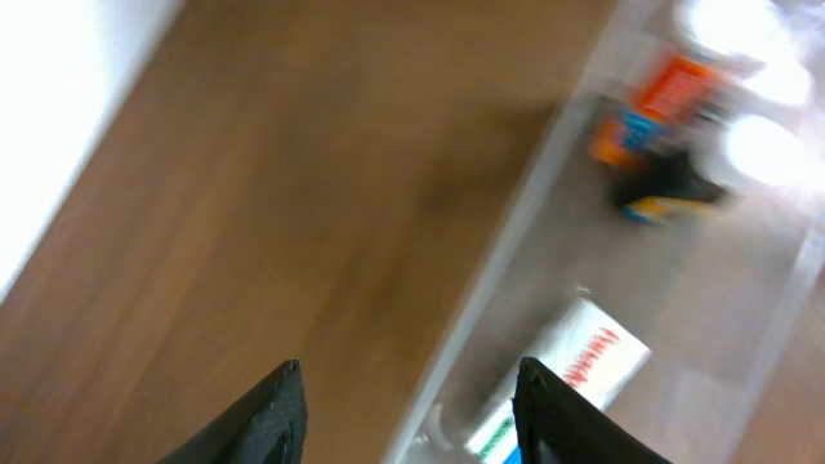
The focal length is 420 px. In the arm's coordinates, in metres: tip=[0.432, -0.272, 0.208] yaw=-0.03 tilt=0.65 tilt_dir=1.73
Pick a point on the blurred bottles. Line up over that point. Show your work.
Blurred bottles: pixel (658, 116)
Where the gripper would land: (452, 331)
Error right in the image ≈ 0.120 m
Error up in the image ≈ 0.124 m
Image right, in the arm's axes = (cos(yaw), sin(yaw)) = (cos(-0.03), sin(-0.03)) = (1.000, -0.030)
Image up, in the arm's axes = (-sin(yaw), cos(yaw)) = (0.030, 1.000)
Move = error right × image right + error up × image up = 0.120 × (1.000, -0.030) + 0.124 × (0.030, 1.000) = (0.124, 0.120) m
New position = tip + move = (0.432, -0.272) + (0.124, 0.120) = (0.556, -0.152) m
Length of the move = √(0.124² + 0.120²) = 0.173 m
Already lined up (within 0.02 m)? 0.173 ≥ 0.02, so no
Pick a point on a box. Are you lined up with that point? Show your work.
Box: pixel (582, 367)
Where the gripper would land: (452, 331)
Error right in the image ≈ 0.083 m
Error up in the image ≈ -0.021 m
Image right, in the arm's axes = (cos(yaw), sin(yaw)) = (cos(-0.03), sin(-0.03)) = (1.000, -0.030)
Image up, in the arm's axes = (-sin(yaw), cos(yaw)) = (0.030, 1.000)
Move = error right × image right + error up × image up = 0.083 × (1.000, -0.030) + (-0.021) × (0.030, 1.000) = (0.082, -0.023) m
New position = tip + move = (0.432, -0.272) + (0.082, -0.023) = (0.514, -0.295) m
Length of the move = √(0.082² + (-0.023)²) = 0.085 m
Lined up (within 0.02 m)? 0.085 ≥ 0.02, so no
